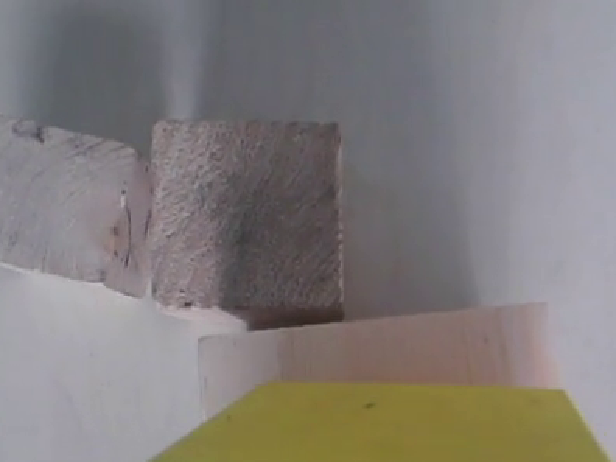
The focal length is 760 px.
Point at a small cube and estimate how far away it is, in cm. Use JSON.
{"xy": [246, 220], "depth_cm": 20.2}
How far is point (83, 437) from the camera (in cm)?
24.4
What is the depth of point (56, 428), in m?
0.244
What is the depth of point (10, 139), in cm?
21.2
